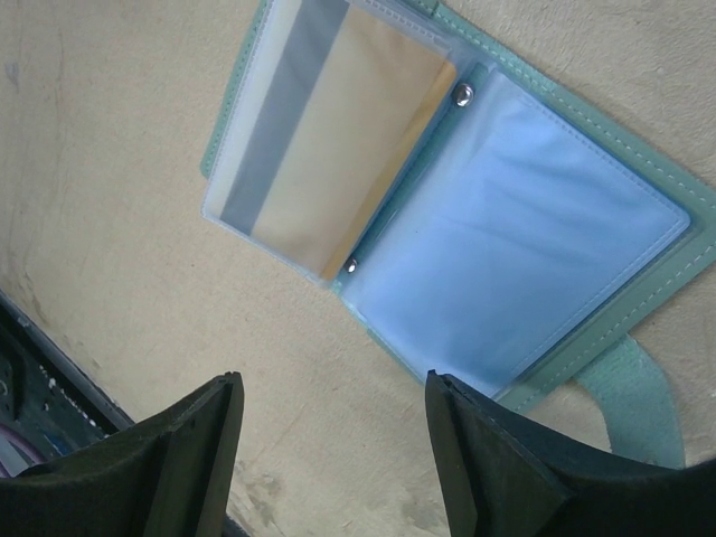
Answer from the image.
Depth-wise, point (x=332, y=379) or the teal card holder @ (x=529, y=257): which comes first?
The teal card holder @ (x=529, y=257).
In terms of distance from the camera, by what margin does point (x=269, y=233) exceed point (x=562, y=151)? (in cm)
4.6 centimeters.
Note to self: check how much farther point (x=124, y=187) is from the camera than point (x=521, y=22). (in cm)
11.5 centimeters.
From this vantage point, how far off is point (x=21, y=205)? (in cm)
31.8 centimeters.
